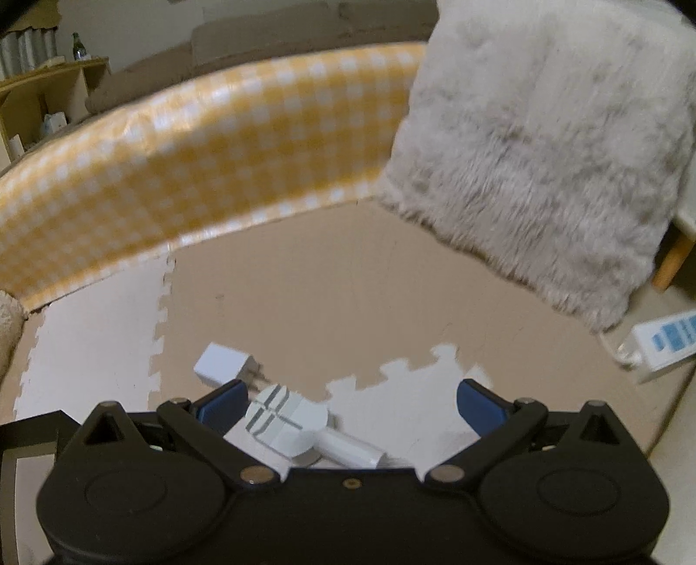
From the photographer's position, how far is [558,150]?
21.8 cm

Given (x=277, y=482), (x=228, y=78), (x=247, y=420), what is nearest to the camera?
(x=277, y=482)

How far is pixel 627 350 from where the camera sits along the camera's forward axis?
0.237m

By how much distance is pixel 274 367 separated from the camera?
0.276 m

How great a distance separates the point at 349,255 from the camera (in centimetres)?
37.6

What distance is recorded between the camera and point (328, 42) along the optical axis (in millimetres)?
1057

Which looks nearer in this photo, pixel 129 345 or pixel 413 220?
pixel 129 345

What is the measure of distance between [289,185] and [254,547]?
1.456 feet

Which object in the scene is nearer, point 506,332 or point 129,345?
point 506,332

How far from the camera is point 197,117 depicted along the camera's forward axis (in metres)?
0.296

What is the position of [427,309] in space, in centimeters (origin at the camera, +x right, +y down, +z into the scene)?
(7.0, 0.8, 30.9)

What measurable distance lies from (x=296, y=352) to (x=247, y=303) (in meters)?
0.091

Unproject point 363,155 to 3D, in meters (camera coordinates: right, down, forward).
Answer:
(0.012, -0.204, 0.422)

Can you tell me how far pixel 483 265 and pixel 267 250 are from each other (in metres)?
0.262

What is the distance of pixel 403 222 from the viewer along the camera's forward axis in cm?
41.5

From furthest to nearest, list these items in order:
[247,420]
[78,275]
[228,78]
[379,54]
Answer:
[78,275], [379,54], [228,78], [247,420]

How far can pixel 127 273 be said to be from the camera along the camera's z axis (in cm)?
40.4

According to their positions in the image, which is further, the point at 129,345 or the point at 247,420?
the point at 129,345

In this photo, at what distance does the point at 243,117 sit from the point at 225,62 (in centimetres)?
110.5

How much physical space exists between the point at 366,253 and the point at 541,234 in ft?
0.649

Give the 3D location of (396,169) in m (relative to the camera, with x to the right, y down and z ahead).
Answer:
(0.055, -0.175, 0.403)

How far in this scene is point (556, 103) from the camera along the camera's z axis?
0.202m

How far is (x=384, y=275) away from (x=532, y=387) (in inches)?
7.47
